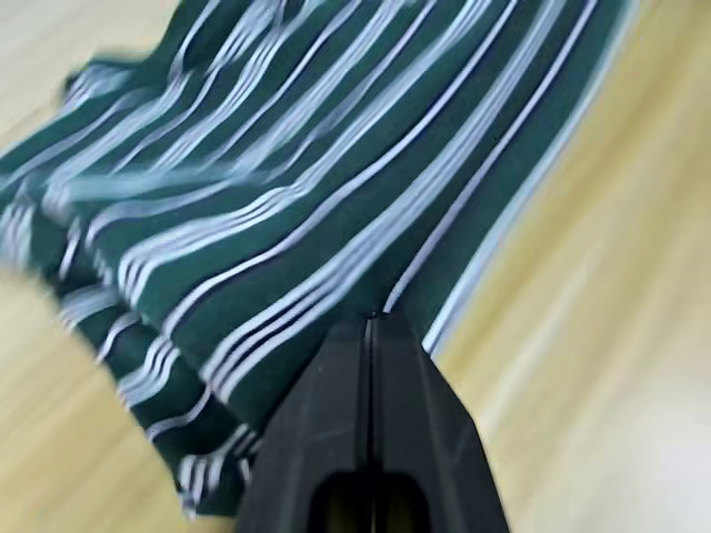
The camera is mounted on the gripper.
Quick one: depth of the point at x=68, y=180? About 5.5 in.
Tell me the distance from the viewpoint to the point at x=199, y=214. Its depth is about 4.8 in.
i need the depth for the point at x=254, y=364 I'd estimate 3.8 in.
closer to camera: the point at x=382, y=433 or the point at x=361, y=248? The point at x=382, y=433, it seems.
From this vantage point, how far off is the point at x=533, y=151? Looks like 5.0 in.
Tell me how far into the scene the point at x=514, y=195 sits, measured from the camera. Looks like 4.7 in.
